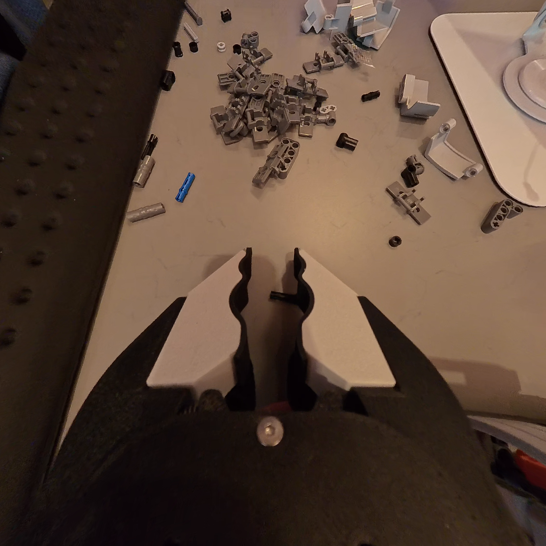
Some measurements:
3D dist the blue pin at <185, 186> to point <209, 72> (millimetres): 124
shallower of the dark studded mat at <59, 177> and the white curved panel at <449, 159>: dark studded mat
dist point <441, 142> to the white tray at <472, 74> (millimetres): 94
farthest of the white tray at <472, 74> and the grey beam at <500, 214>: white tray
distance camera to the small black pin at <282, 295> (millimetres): 149
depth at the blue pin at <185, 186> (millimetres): 167
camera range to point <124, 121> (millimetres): 165
